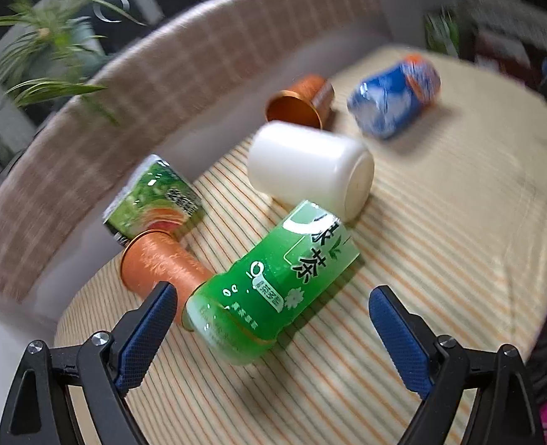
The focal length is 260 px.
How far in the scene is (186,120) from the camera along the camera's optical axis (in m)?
0.327

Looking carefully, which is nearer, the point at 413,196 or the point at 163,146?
the point at 413,196

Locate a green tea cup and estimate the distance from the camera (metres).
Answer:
(272, 281), 0.155 metres

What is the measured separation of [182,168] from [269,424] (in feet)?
1.125

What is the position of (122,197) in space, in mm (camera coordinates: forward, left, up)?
(240, 160, 26)

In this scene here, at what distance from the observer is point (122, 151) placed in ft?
0.961

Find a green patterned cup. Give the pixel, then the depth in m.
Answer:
(154, 203), 0.240 m

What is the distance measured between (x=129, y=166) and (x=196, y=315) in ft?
0.849

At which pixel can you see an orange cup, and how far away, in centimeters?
(160, 263), 19.6 centimeters

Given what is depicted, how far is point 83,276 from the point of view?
33.4 cm

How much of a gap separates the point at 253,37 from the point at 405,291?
1.229ft

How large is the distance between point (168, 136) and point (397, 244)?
1.029 feet

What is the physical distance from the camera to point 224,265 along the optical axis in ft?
0.807

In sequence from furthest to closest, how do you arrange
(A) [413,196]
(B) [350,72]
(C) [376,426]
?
(B) [350,72]
(A) [413,196]
(C) [376,426]

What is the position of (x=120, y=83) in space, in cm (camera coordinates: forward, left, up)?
(24.3, 18.9, 17.1)

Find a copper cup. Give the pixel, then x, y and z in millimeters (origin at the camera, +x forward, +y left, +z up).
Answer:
[300, 100], at (263, -30, 136)

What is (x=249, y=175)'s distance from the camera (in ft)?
0.759

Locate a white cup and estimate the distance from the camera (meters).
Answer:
[311, 167], 0.190 meters

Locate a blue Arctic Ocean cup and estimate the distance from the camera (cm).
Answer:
(394,93), 22.2 cm

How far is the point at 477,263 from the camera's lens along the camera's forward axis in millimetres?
159

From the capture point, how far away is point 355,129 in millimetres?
290

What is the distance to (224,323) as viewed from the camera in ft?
0.469

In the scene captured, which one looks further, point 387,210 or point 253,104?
point 253,104
